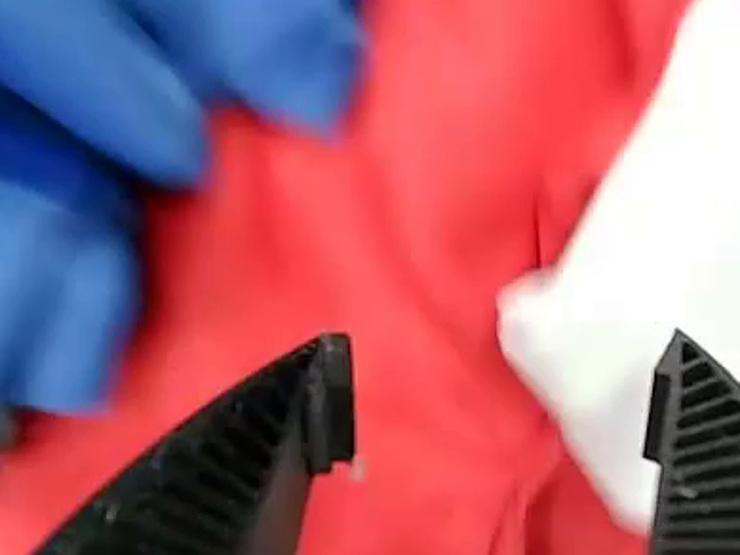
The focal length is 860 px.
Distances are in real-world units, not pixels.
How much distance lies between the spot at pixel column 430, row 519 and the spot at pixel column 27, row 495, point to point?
Approx. 92 millimetres.

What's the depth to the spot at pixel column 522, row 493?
Approx. 201 millimetres.

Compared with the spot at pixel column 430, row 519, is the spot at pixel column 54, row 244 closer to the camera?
Yep.

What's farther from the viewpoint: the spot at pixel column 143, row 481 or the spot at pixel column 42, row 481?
The spot at pixel column 42, row 481.

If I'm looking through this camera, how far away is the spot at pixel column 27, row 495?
Approx. 202 millimetres.

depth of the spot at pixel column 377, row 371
Approx. 196 millimetres.

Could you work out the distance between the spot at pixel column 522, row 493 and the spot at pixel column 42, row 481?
Approx. 109 millimetres.

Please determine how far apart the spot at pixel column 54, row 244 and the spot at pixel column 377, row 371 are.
Approx. 74 millimetres.

